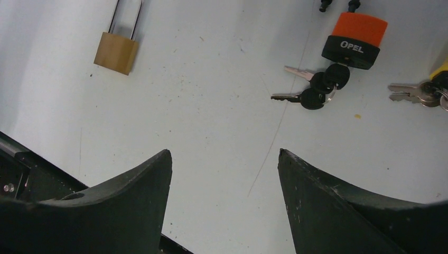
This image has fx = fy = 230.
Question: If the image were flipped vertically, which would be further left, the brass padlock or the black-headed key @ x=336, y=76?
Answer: The brass padlock.

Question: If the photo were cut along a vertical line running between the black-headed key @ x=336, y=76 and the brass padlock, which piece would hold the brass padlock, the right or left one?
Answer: Left.

